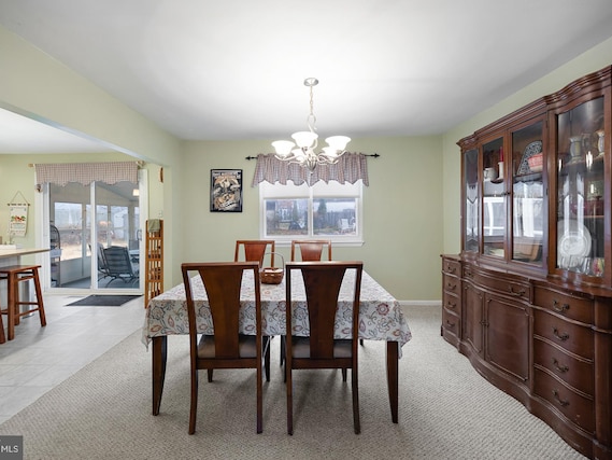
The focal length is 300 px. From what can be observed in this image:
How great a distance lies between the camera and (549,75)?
8.57 feet

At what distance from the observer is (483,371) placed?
8.18 ft

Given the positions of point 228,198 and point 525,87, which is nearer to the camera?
point 525,87

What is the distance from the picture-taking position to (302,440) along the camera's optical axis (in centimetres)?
174

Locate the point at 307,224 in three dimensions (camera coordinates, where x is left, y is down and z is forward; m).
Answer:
(0.00, -0.08, 4.56)

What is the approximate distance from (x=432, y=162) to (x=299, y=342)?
352 centimetres

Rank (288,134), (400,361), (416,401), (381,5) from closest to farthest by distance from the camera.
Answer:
(381,5)
(416,401)
(400,361)
(288,134)

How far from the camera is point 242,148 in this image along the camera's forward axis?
4447mm

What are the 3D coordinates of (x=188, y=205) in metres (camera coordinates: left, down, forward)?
(1.78, -0.37, 4.47)

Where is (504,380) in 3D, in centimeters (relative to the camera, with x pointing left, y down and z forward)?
(-145, 110, 228)

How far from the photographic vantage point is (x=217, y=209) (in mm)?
4449

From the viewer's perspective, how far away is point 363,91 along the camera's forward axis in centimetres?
283

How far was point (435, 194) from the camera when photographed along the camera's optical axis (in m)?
4.42

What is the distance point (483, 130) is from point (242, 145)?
3.07 m

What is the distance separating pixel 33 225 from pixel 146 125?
332 centimetres

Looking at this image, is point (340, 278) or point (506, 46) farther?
point (506, 46)

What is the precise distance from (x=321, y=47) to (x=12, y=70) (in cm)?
203

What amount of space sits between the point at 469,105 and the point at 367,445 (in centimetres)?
329

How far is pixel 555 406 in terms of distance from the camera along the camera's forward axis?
1885mm

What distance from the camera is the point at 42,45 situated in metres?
2.00

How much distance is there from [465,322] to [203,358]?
237 cm

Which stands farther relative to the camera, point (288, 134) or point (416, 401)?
point (288, 134)

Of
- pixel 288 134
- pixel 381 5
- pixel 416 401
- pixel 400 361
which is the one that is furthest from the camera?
pixel 288 134
